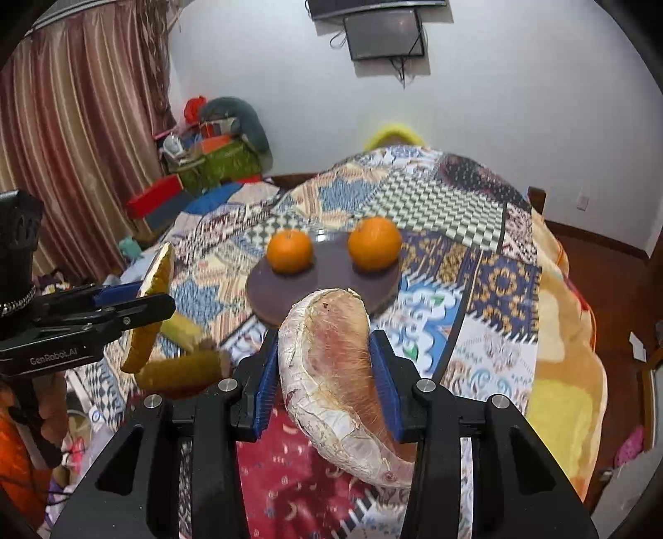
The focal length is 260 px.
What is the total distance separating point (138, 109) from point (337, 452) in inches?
86.16

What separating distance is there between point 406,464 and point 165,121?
2.369 metres

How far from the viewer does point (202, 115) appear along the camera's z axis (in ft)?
4.738

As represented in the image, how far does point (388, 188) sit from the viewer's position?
1.679 feet

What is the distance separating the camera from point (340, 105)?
4.117 ft

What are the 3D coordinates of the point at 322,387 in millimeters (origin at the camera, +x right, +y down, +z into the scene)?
(0, 41, 89)

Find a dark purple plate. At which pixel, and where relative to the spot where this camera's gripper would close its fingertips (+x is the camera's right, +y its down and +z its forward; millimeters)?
(332, 274), offset (10, -39, 204)

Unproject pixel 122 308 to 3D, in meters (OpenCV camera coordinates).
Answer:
(-0.125, 0.020, 0.123)

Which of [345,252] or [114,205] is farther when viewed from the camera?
[114,205]

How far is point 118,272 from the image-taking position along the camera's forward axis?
4.638 ft

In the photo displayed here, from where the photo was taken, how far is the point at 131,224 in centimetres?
145.2

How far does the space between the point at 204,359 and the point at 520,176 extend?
1622 millimetres

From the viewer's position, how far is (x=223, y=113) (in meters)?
1.382

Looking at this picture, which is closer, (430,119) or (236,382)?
(236,382)

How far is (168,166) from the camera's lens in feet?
5.128

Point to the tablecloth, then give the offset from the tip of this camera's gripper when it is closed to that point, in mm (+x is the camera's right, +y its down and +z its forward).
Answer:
[456, 216], offset (229, -140, 266)

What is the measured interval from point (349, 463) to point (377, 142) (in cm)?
153.5

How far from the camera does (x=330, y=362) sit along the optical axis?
0.336 feet

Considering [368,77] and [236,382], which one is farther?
[368,77]
